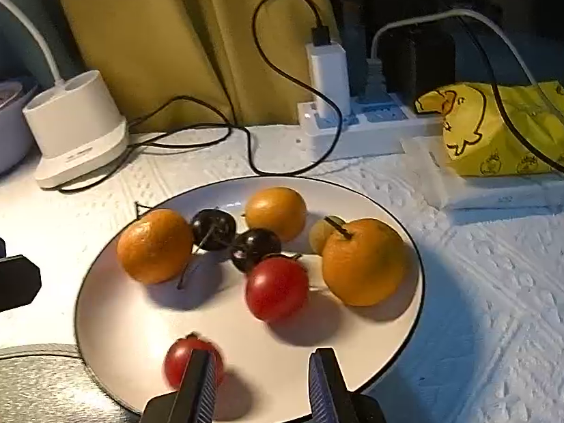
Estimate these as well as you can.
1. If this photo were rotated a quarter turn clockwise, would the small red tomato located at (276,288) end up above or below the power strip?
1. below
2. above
2.
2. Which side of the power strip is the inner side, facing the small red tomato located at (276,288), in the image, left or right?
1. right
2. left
2.
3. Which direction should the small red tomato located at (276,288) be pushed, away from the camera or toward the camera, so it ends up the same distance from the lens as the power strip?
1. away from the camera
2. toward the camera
1.
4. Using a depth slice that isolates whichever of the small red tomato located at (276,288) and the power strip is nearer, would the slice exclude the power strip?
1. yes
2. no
1.
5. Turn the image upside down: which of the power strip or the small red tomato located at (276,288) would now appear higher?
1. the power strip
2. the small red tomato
2.
